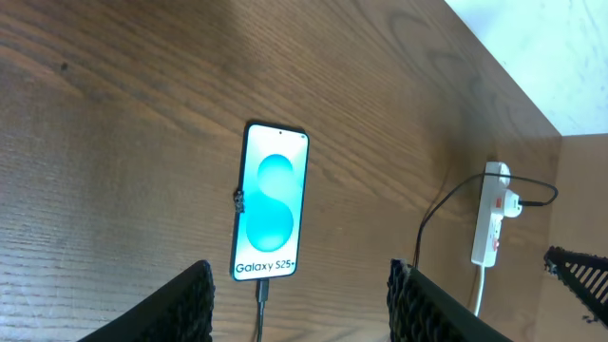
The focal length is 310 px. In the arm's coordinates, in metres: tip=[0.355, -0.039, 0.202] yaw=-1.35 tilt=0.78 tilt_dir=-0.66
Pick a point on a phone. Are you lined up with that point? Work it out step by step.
Phone: at (275, 142)
Going straight down, the gripper lands at: (155, 210)
Offset right in the picture: about 0.112 m
Offset up in the picture: about 0.063 m
Picture right, in the arm's axes = (cos(yaw), sin(yaw)) = (cos(-1.35), sin(-1.35)) = (0.219, -0.976)
Picture up, in the arm's axes = (-sin(yaw), cos(yaw)) = (0.976, 0.219)
Move = offset right * picture right + offset up * picture up = 0.112 * (0.219, -0.976) + 0.063 * (0.976, 0.219) = (0.086, -0.096) m
New position = tip + move = (0.355, -0.039) + (0.086, -0.096) = (0.441, -0.135) m
Length of the move = sqrt(0.086^2 + (-0.096)^2) = 0.129 m
Lined up (within 0.02 m)? 0.129 >= 0.02, so no
